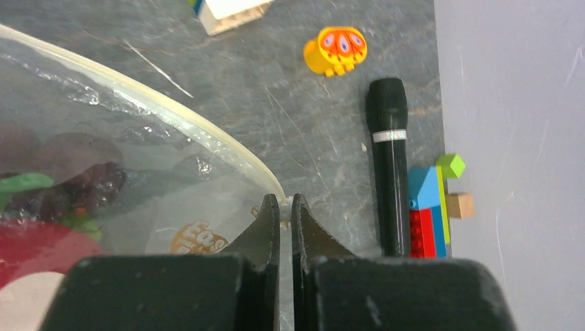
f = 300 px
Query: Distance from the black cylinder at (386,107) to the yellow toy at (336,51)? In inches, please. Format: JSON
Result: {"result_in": 3.3}
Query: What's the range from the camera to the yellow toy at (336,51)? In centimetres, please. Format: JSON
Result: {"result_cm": 30.7}
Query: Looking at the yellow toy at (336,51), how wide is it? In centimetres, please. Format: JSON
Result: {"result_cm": 6.4}
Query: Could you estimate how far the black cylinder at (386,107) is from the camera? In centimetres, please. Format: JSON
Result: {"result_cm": 32.9}
